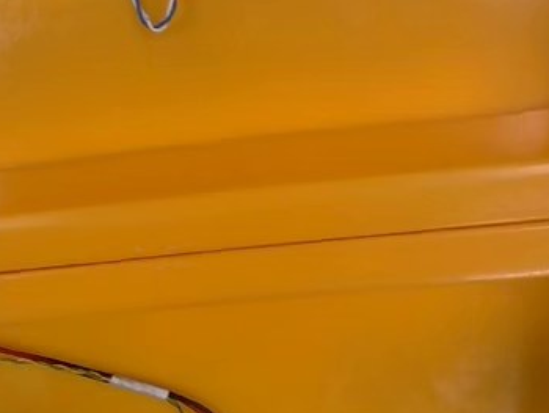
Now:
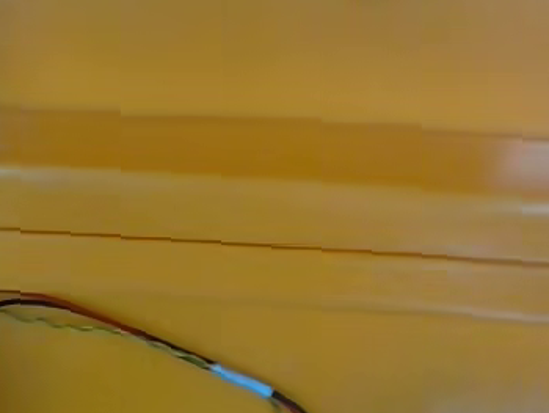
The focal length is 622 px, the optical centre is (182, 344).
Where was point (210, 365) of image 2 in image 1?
[108, 377]
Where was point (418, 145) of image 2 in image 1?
[226, 155]
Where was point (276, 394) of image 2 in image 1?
[174, 396]
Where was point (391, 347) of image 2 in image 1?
[266, 337]
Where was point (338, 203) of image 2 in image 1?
[115, 222]
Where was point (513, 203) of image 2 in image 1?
[260, 196]
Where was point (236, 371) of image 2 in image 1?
[133, 380]
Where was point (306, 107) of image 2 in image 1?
[132, 139]
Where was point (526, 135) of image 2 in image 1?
[330, 129]
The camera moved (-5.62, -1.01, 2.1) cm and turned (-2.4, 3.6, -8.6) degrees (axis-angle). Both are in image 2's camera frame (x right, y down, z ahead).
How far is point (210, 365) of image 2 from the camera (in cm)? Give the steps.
Same point in image 1: (108, 377)
Lens distortion: small
Without the rotation = (108, 377) rotated by (2.4, -3.6, 8.6) degrees = (66, 337)
Parallax in x = 66 - 210 = -144 px
Pixels from centre = 66 - 182 = -116 px
Depth = (focal length * move right - pixels from centre * move ahead) / parallax = (622 * (-5.62) - (-116) * 2.1) / (-144) = (-3495.64 - (-243.6)) / (-144) = -3252.04 / (-144) = 22.6 cm
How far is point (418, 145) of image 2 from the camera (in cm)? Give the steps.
Same point in image 1: (226, 155)
Lens distortion: small
Without the rotation = (226, 155) rotated by (2.4, -3.6, 8.6) degrees = (217, 133)
Parallax in x = 217 - 418 = -201 px
Pixels from centre = 217 - 182 = 35 px
Depth = (focal length * move right - pixels from centre * move ahead) / parallax = (622 * (-5.62) - 35 * 2.1) / (-201) = (-3495.64 - 73.5) / (-201) = -3569.14 / (-201) = 17.8 cm
